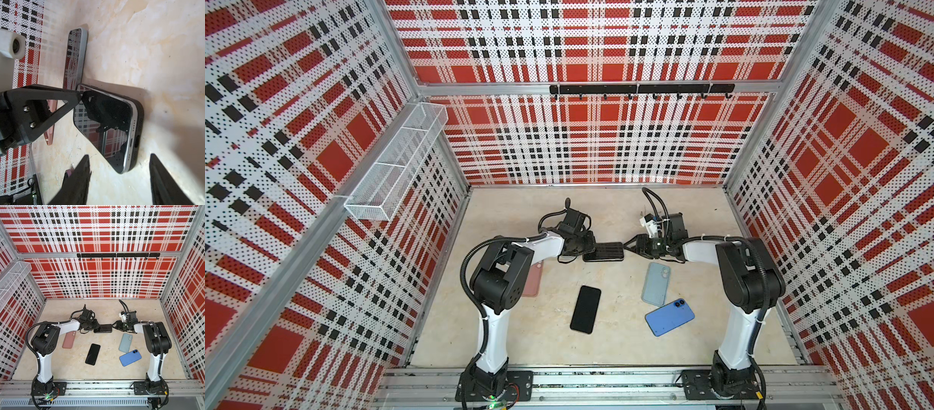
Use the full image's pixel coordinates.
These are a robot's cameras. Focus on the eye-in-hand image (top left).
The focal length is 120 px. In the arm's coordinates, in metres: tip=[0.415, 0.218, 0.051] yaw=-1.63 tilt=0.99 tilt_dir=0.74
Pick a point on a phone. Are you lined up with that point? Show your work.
Phone: pixel (106, 130)
Spot straight below the gripper: (146, 152)
Offset right in the picture ≈ -0.043 m
Offset up in the picture ≈ 0.017 m
Picture right, in the arm's axes = (cos(yaw), sin(yaw)) = (cos(-1.63), sin(-1.63)) = (-0.059, -0.998)
Picture up, in the arm's axes = (-sin(yaw), cos(yaw)) = (0.998, -0.059)
Move = offset right × picture right + offset up × picture up = -0.043 × (-0.059, -0.998) + 0.017 × (0.998, -0.059) = (0.020, 0.042) m
New position = tip + move = (0.415, 0.218) + (0.020, 0.042) = (0.435, 0.260) m
Distance to move = √(0.020² + 0.042²) = 0.047 m
Lined up (within 0.02 m)? 0.047 ≥ 0.02, so no
